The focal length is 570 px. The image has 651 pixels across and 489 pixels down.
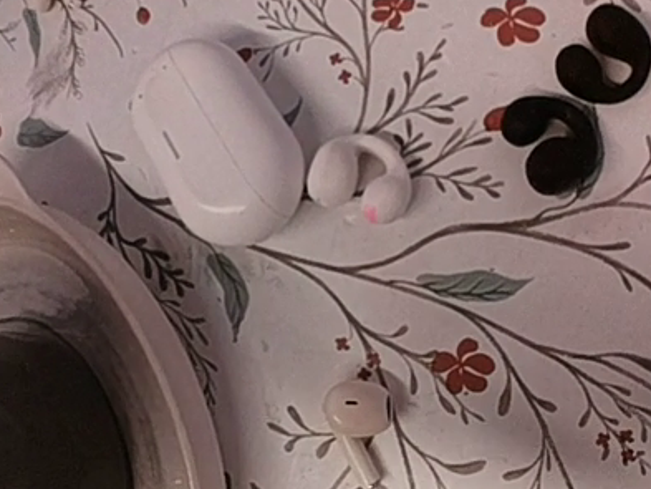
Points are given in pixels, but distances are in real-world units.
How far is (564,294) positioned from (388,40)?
8.6cm

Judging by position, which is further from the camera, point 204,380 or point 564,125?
point 204,380

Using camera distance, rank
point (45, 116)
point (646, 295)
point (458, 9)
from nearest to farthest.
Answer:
point (646, 295)
point (458, 9)
point (45, 116)

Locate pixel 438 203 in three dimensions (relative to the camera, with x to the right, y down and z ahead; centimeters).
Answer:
(3.0, -1.1, 14.8)

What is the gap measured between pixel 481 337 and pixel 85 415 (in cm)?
11.8

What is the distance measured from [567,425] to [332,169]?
90mm

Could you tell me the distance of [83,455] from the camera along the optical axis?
5.85 inches

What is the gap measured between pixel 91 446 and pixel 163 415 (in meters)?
0.024

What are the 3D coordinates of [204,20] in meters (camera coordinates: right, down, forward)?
(-0.041, -0.075, 0.178)

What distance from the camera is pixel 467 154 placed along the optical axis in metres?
0.145

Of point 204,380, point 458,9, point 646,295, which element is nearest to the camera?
point 646,295

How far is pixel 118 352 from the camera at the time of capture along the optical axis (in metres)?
0.169

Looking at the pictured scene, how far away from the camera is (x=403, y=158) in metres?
0.152

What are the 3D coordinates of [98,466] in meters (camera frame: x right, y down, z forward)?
(-0.069, 0.066, 0.152)

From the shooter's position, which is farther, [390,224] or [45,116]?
[45,116]

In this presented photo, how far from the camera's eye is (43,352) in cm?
16.4

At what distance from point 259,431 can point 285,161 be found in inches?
3.13

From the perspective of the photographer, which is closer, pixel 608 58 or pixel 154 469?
pixel 608 58

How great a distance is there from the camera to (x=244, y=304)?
0.544 feet

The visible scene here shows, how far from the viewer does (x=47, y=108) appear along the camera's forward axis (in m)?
0.203

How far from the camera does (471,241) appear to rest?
0.472ft

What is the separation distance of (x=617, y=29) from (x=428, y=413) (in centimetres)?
11.2

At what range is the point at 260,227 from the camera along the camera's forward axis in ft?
0.483
